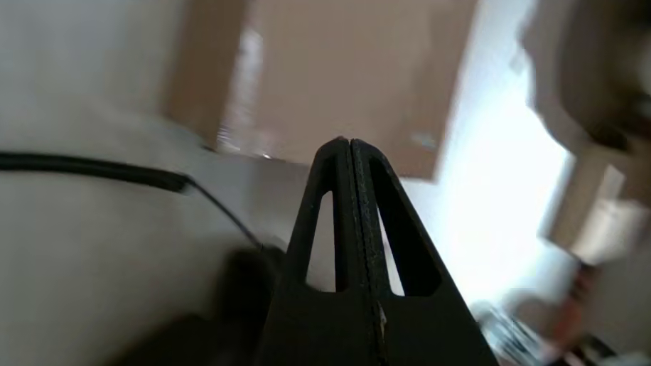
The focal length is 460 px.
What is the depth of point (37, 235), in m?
0.54
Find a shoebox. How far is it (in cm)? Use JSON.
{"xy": [344, 40], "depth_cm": 51.3}
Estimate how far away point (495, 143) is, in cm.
96.9
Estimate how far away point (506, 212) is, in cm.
106.5
